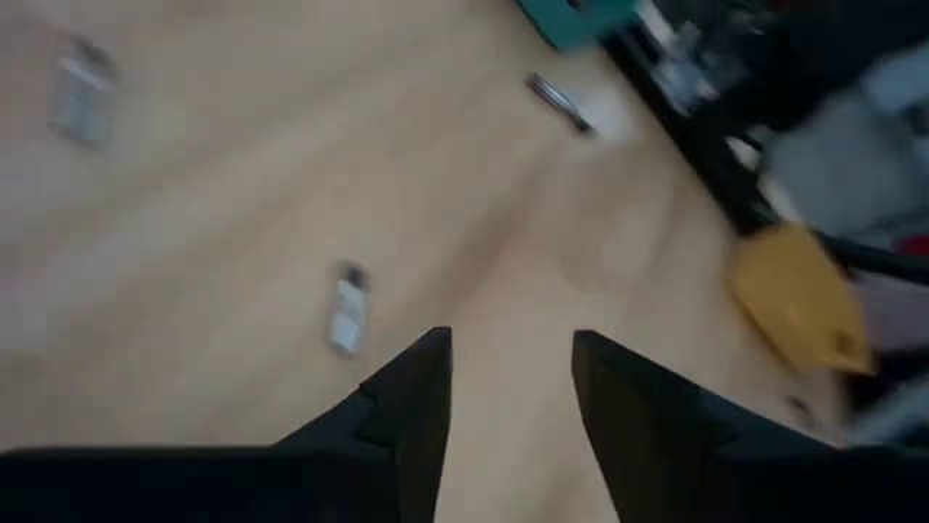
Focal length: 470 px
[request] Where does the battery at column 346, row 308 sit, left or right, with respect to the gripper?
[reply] left
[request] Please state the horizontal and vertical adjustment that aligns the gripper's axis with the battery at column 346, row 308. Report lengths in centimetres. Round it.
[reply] left by 7 and down by 4
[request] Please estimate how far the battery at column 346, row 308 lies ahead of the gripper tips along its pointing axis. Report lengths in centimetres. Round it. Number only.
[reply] 11
